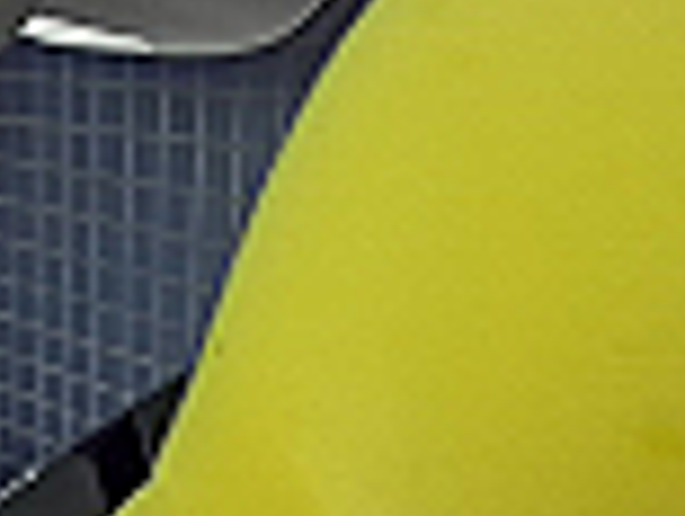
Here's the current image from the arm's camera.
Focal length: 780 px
Of the point at (173, 182) and the point at (22, 440), the one in front from the camera's view is the point at (173, 182).
The picture puts the point at (13, 200) at a depth of 98.3 cm.
The distance from the camera to the point at (102, 387) is 94.4 cm.
